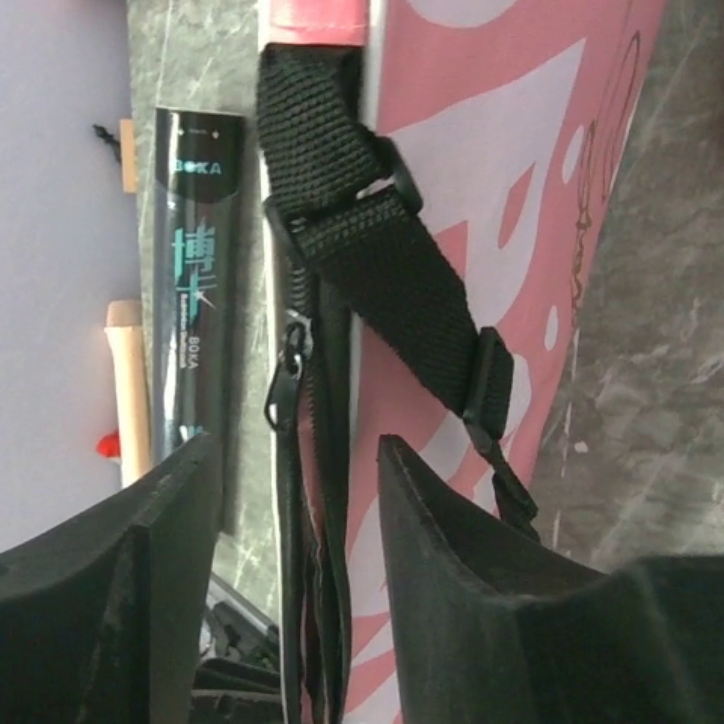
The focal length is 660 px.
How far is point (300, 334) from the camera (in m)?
0.13
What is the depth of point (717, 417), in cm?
28.4
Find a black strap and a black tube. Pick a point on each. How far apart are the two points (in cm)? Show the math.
Black strap: pixel (343, 204), depth: about 11.3 cm
Black tube: pixel (195, 136), depth: about 48.3 cm
Offset across the image: about 16.9 cm
Depth offset = 48.3 - 11.3 = 37.0 cm
Total distance = sqrt(offset across the image^2 + depth offset^2) = sqrt(16.9^2 + 37.0^2) = 40.7 cm
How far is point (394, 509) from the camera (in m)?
0.11
